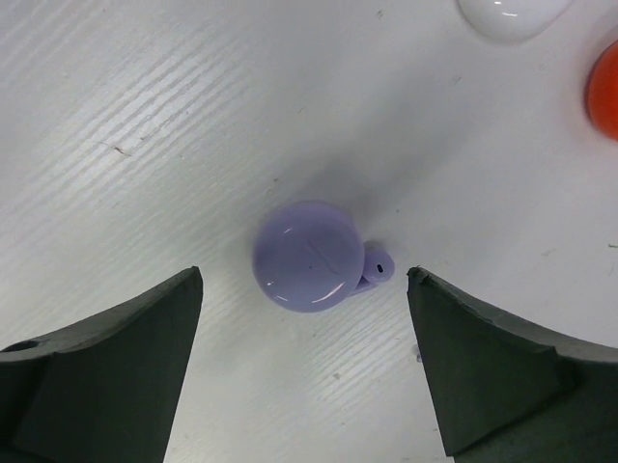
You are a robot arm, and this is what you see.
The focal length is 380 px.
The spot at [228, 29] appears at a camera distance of 14.8 cm.
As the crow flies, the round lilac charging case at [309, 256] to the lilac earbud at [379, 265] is 3.5 cm.
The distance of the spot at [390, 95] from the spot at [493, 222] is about 8.0 cm.
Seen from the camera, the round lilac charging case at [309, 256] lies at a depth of 15.6 cm.
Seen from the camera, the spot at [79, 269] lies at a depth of 16.7 cm.
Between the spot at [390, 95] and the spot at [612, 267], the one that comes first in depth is the spot at [390, 95].
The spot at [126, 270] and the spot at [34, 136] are 6.6 cm apart.
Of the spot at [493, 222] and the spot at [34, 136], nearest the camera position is the spot at [34, 136].
